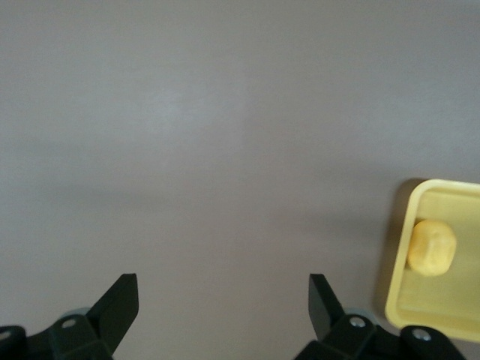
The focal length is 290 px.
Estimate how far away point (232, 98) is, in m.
0.50
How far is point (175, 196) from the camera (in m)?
0.53
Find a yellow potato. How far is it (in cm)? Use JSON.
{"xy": [432, 247], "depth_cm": 45.6}
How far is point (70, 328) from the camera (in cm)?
10.2
